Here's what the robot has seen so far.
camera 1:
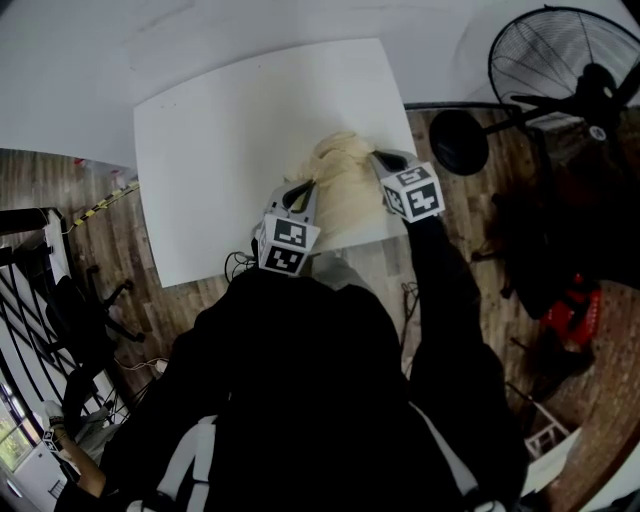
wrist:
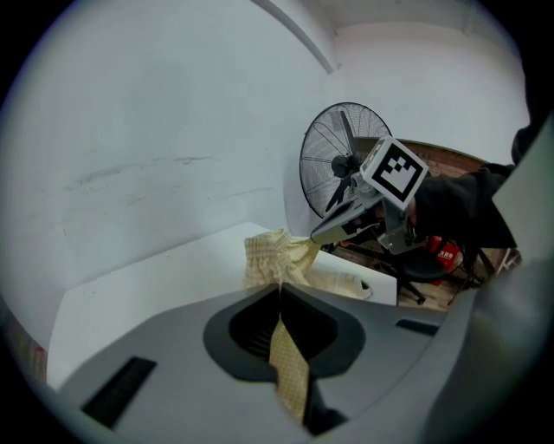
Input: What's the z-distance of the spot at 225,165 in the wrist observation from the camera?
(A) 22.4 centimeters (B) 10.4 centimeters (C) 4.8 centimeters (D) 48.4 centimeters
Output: (D)
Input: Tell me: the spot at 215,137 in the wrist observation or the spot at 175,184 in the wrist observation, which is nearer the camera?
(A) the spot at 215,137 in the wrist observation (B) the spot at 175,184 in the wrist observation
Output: (B)
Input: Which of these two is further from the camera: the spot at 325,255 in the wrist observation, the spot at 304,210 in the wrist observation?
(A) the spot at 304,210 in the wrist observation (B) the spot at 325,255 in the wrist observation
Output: (A)
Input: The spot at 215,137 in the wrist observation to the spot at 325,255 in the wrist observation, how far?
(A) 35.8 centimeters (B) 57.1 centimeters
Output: (B)
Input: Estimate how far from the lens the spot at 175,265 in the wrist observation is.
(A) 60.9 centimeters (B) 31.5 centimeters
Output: (B)
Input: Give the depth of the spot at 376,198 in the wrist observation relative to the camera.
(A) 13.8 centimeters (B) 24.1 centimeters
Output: (A)
